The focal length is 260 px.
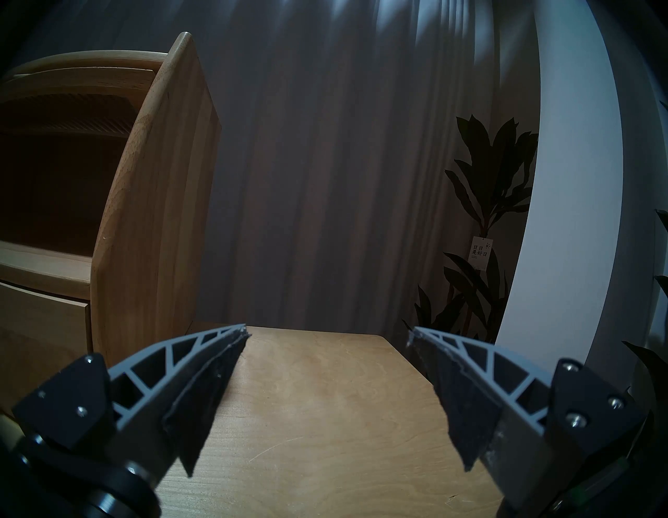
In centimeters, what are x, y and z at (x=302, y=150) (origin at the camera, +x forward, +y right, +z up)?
(105.9, -11.8, 45.0)

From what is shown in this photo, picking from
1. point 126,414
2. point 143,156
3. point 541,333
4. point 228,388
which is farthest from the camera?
point 541,333

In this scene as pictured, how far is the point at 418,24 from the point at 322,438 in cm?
175.7

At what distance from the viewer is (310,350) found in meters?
0.481

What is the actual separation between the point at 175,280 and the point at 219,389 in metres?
0.298

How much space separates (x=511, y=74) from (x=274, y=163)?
1.554 m

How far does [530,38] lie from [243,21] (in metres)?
1.653

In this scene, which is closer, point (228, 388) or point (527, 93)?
point (228, 388)

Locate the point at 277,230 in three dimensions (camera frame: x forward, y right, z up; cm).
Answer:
(106.2, -22.3, 11.0)

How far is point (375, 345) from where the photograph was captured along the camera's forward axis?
1.840 feet

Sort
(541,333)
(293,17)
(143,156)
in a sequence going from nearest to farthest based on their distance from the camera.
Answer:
(143,156), (541,333), (293,17)

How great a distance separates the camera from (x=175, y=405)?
0.059m

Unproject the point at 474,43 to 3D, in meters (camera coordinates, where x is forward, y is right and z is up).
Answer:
(1.249, 0.865, 1.277)

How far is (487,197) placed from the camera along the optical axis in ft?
3.072

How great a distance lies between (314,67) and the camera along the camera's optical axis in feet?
3.426

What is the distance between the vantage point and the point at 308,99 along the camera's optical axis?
1.048m

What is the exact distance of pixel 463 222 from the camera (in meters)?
1.302

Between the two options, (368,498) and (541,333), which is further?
(541,333)

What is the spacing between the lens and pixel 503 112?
1.335 metres

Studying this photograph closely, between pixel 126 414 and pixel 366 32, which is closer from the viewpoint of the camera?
pixel 126 414

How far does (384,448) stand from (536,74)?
6.203 feet

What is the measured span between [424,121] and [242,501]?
143.1 centimetres

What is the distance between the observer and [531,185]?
0.971 meters
